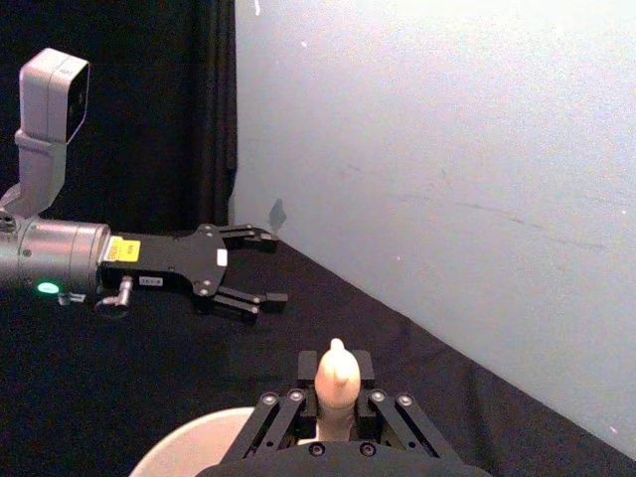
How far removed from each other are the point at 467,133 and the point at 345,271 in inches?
11.77

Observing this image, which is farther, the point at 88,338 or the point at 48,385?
the point at 88,338

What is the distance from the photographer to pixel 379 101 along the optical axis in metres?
0.55

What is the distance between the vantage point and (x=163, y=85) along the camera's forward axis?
0.85m

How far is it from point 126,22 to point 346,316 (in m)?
0.73

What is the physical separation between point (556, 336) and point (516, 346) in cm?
4.7

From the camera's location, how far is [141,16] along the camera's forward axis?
79.4 cm

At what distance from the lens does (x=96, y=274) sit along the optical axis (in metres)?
0.30

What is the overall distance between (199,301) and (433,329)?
0.33 m

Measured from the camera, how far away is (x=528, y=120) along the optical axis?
0.39 m

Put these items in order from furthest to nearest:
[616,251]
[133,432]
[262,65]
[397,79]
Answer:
[262,65] > [397,79] > [616,251] > [133,432]

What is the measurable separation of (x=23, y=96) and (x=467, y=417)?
42.1cm

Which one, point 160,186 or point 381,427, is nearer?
point 381,427

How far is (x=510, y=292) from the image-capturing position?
42.8 centimetres

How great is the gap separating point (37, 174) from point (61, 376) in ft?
0.72

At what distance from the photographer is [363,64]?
0.57m

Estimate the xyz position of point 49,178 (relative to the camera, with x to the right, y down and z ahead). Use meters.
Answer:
(-0.173, -0.039, 0.251)

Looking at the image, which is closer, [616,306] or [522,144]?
[616,306]

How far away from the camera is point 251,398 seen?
1.203 feet

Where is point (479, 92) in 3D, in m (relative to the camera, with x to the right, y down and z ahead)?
(0.182, -0.162, 0.432)

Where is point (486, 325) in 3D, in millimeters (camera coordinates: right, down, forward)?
(200, 102, 456)

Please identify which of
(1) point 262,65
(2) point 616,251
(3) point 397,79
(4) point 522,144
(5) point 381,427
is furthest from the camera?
(1) point 262,65

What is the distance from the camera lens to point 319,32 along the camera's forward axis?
642 mm
